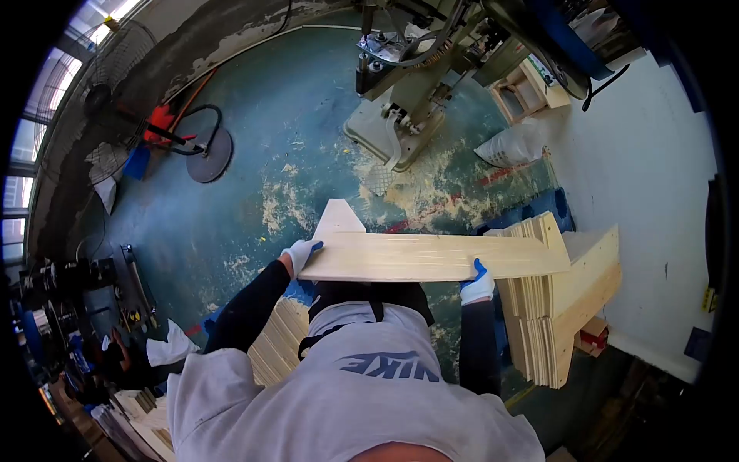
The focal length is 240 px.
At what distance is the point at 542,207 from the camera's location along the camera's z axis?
53.58 inches

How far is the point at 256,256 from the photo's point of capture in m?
1.372

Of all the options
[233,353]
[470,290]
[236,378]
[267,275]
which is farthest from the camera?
[470,290]

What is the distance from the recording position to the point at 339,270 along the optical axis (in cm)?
53.4

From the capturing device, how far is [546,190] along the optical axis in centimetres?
142.9

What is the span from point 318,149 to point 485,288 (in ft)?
4.073

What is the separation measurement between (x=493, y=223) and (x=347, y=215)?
1014 mm

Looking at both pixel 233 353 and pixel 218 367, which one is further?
pixel 233 353

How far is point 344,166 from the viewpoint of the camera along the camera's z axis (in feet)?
4.531

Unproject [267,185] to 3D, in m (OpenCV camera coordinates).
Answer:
(-0.603, -0.303, 1.348)

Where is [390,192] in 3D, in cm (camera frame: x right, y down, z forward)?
(15.2, -25.2, 140.0)

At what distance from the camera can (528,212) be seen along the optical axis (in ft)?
4.481

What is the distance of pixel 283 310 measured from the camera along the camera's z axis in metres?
1.147

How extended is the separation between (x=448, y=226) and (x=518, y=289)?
23.54 inches

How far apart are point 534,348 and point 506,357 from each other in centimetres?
50.1

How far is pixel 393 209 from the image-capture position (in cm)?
141.1

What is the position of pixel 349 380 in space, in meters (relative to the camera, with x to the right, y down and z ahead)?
(-0.020, 0.179, 0.249)

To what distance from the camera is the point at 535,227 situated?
85.9 cm

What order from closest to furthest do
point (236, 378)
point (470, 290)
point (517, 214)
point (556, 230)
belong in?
1. point (236, 378)
2. point (470, 290)
3. point (556, 230)
4. point (517, 214)

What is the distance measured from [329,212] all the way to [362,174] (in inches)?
23.32

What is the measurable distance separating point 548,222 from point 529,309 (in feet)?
1.688

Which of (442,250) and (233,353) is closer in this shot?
(233,353)

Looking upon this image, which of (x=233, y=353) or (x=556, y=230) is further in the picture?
(x=556, y=230)
